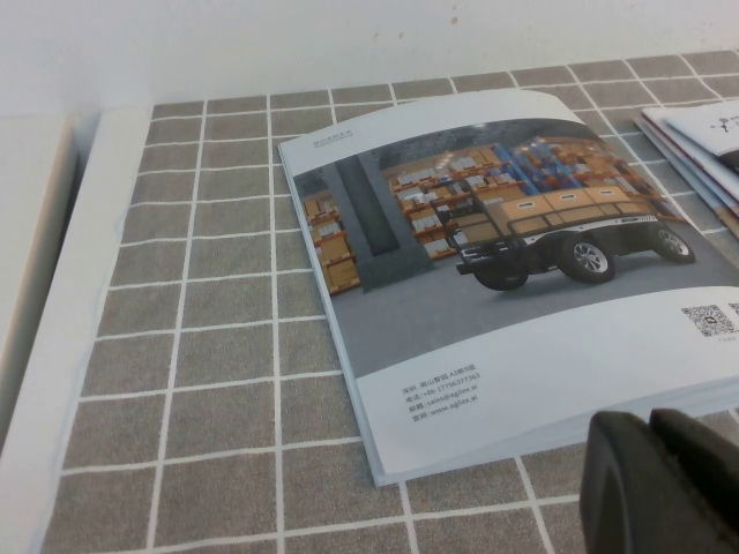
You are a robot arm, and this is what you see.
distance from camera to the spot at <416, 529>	10.4 inches
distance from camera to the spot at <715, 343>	12.1 inches
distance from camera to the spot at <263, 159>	18.9 inches
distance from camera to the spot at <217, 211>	16.9 inches
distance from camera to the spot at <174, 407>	12.2 inches
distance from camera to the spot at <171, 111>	21.2 inches
